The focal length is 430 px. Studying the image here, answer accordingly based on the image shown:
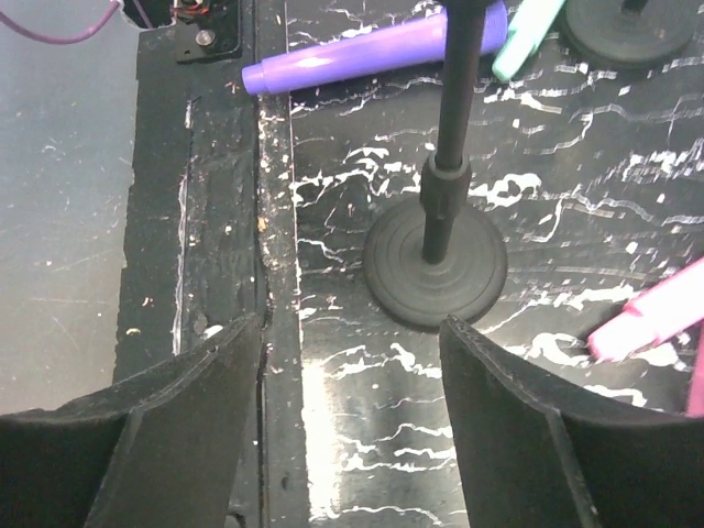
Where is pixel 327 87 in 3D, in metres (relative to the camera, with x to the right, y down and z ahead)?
(-0.024, -0.170, 0.403)

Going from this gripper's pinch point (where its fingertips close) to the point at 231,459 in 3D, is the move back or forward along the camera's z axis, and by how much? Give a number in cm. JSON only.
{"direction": "back", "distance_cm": 3.3}

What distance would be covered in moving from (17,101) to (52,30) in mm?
97

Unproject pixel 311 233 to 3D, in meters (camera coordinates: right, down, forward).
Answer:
(-0.034, -0.029, 0.358)

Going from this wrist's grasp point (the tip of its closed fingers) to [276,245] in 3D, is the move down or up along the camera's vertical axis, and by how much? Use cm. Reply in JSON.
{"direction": "up", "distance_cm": 3.9}

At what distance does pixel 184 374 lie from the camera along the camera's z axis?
9.1 centimetres

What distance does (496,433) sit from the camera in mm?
90

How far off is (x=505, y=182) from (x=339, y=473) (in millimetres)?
257

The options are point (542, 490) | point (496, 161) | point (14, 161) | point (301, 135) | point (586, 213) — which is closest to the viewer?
point (542, 490)

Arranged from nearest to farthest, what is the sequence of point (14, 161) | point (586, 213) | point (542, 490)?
1. point (542, 490)
2. point (586, 213)
3. point (14, 161)

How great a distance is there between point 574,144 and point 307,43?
26.7cm

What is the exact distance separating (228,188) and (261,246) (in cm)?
6.7

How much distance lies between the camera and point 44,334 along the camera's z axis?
0.360 m

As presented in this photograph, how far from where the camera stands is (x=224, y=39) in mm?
433

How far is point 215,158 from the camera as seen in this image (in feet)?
1.301

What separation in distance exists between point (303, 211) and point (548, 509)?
318 millimetres

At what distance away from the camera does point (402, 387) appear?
1.020 ft

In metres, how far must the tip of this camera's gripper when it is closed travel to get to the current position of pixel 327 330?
0.185

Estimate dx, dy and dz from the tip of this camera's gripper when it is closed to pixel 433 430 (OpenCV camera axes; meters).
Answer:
(0.058, 0.093, 0.150)

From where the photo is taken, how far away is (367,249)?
1.134ft

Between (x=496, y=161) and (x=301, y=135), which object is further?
(x=301, y=135)

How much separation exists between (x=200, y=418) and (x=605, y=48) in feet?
1.392

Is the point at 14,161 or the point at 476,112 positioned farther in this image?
the point at 14,161

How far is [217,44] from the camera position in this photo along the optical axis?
433 millimetres

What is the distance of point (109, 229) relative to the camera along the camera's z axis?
38.4cm

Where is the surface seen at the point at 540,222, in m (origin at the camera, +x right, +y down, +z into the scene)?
(0.147, -0.036, 0.336)

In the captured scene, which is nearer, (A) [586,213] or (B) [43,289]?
(A) [586,213]
